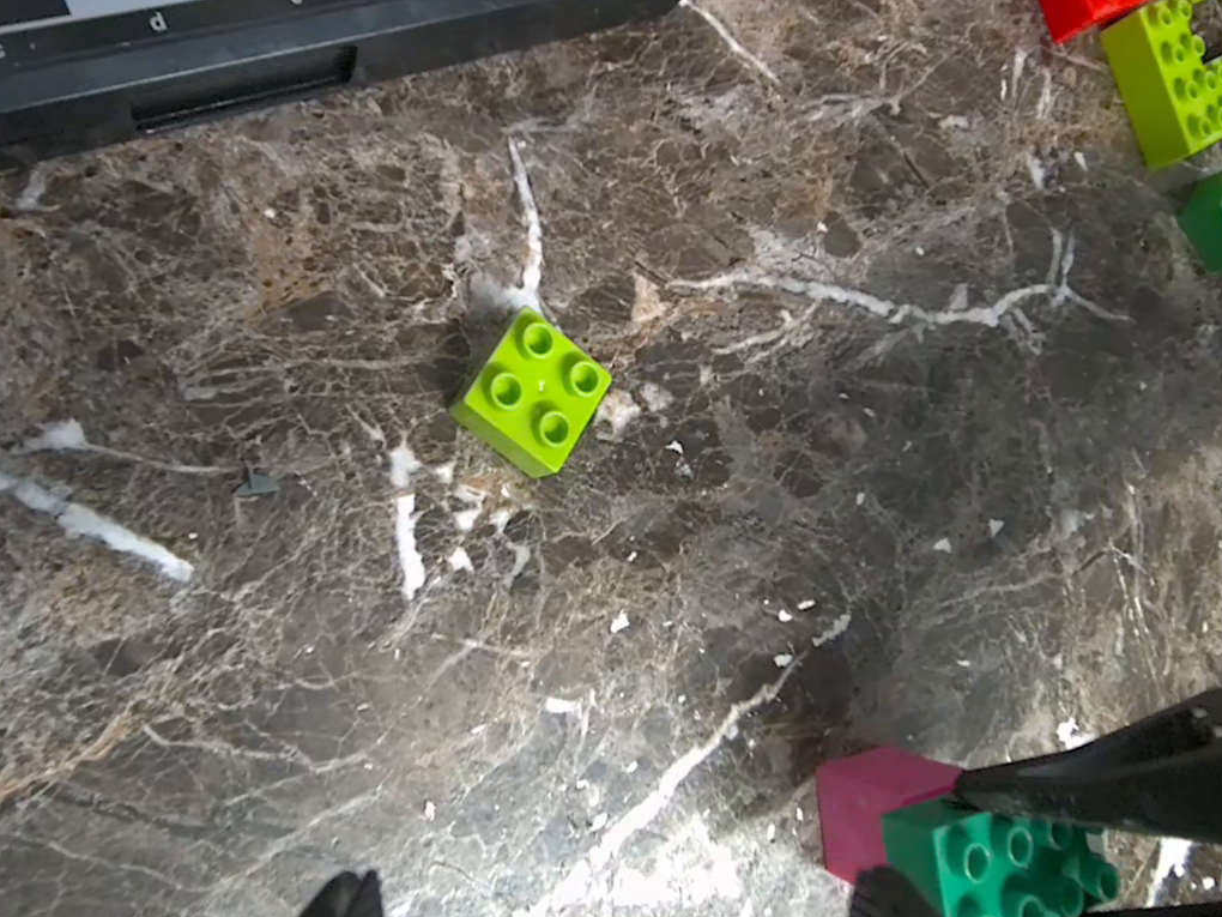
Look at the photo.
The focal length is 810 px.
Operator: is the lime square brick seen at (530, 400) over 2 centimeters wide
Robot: Yes
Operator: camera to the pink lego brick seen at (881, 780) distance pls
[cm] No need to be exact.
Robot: The camera is 24 centimeters from the pink lego brick seen at (881, 780).
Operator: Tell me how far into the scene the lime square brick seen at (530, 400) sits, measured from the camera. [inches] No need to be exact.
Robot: Approximately 9 inches.
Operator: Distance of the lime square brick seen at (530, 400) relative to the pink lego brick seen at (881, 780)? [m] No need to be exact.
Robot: Looks like 0.15 meters.
